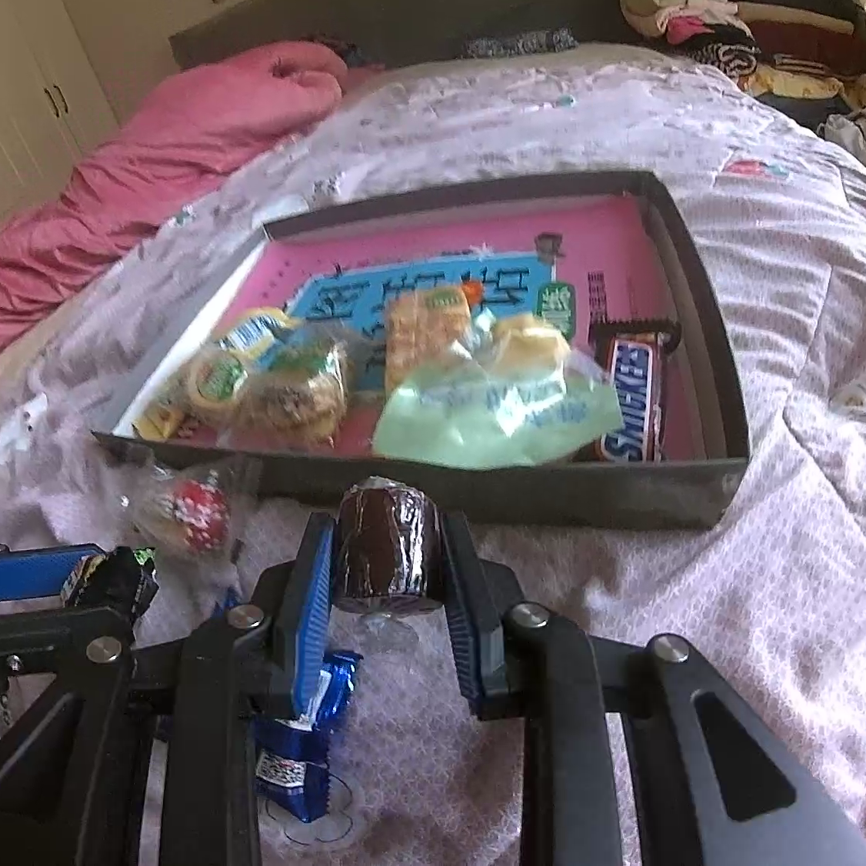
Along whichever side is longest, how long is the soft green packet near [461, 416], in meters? 0.07 meters
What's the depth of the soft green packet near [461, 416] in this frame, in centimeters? 15 centimeters
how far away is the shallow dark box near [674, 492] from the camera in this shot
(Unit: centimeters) 12 centimeters
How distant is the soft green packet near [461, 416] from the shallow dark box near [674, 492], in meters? 0.07 meters
